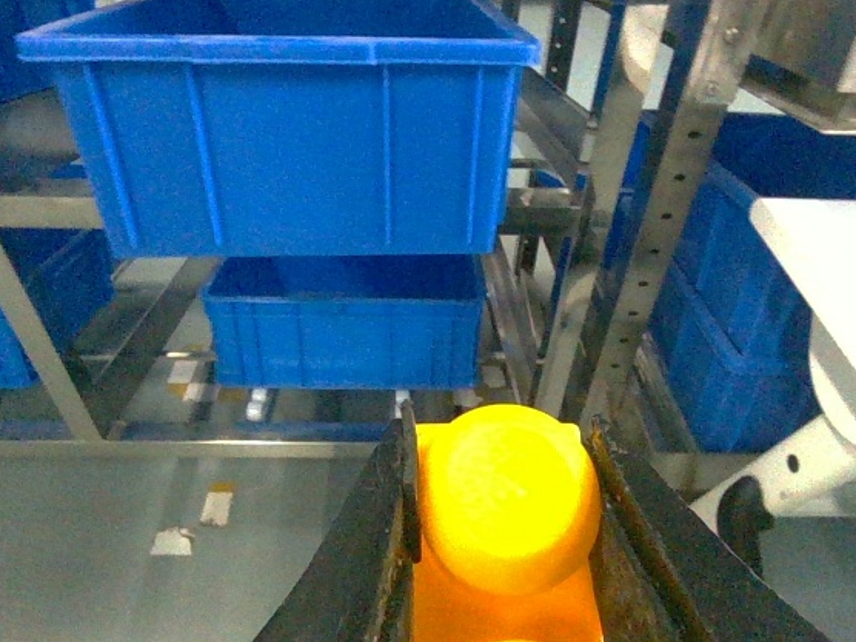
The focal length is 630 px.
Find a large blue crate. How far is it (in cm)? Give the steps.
Location: (250, 117)
Opposite edges: (70, 120), (513, 120)
Span in pixels = 513 - 70 = 443 px
Actual span ≈ 32.4 cm
Distance = focal length · actual span / span in pixels = 630 · 32.4 / 443 = 46.1 cm
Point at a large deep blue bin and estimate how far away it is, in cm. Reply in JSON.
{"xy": [62, 264], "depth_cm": 103.0}
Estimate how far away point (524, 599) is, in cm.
8.7
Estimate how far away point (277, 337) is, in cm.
95.0
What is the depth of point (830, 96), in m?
0.520
